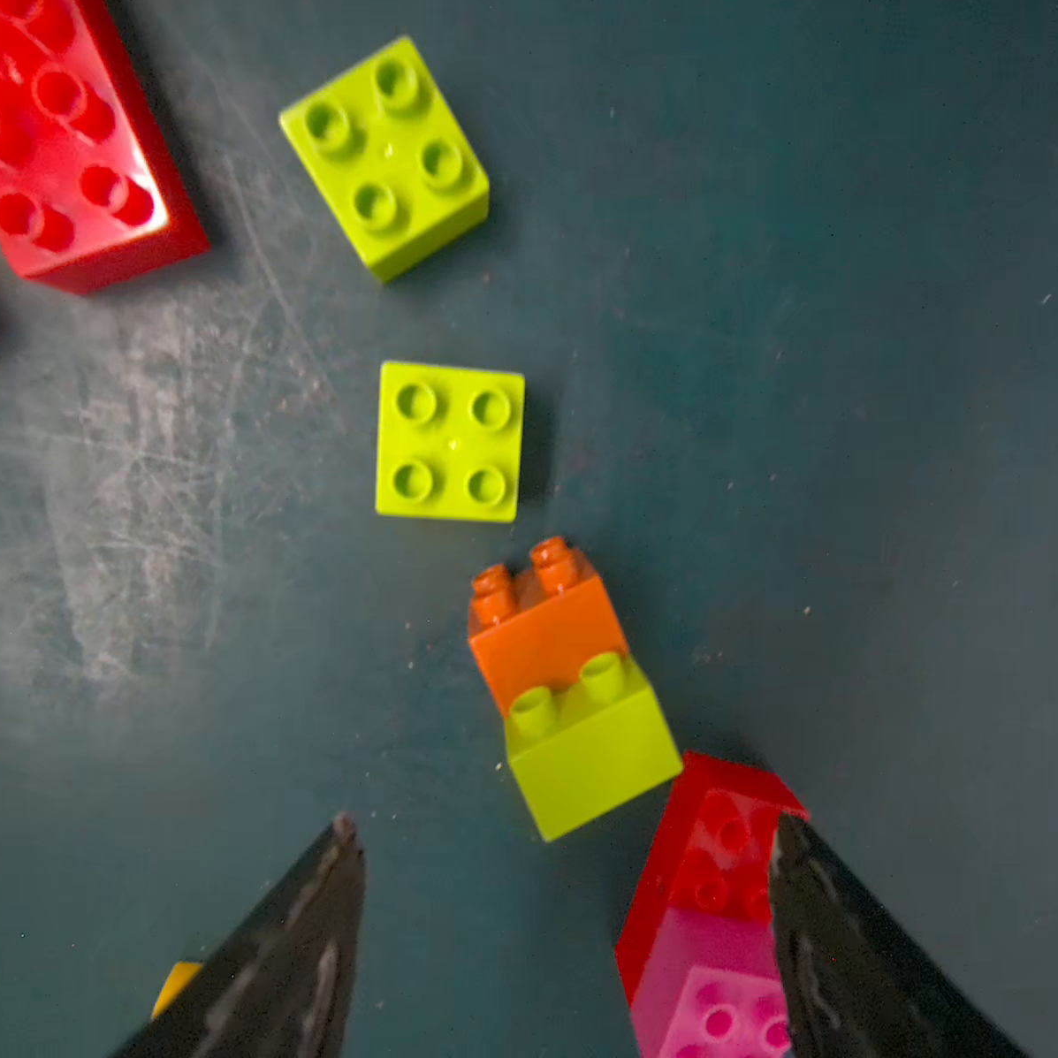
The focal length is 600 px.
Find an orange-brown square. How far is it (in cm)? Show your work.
Pixel: (544, 629)
Edges: (474, 653), (606, 591)
Size in the image = √((606 - 474)² + (653 - 591)²) = 146 px
True size ≈ 3.2 cm
Distance = focal length · true size / size in the image = 600 · 3.2 / 146 = 13.2 cm
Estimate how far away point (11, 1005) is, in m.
0.157
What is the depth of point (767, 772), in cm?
18.4
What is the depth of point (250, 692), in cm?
15.8
